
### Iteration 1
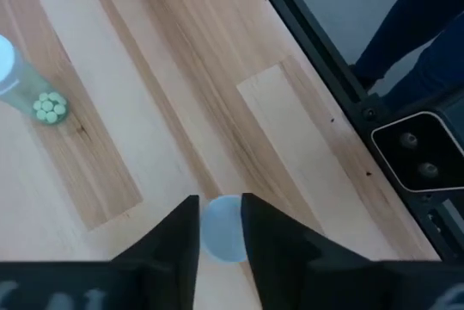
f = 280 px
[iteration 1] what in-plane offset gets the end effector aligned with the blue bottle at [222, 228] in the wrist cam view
Translate 0.1 cm to the right and 0.6 cm down.


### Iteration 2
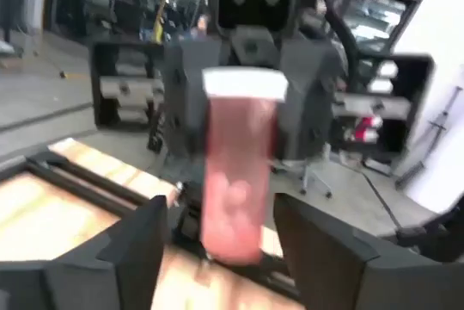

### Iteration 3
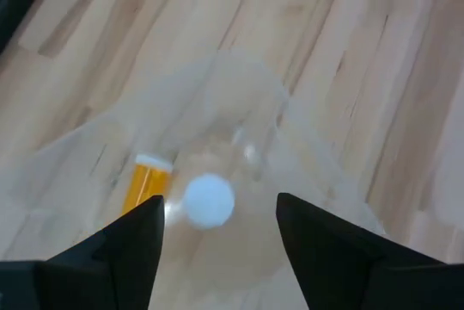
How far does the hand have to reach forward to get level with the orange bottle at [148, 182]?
Estimated 7.4 cm.

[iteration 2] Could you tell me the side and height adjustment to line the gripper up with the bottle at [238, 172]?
Move the gripper 0.5 cm to the right and 1.8 cm up.

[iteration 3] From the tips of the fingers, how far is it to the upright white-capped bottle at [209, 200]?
I'd put it at 3.4 cm.

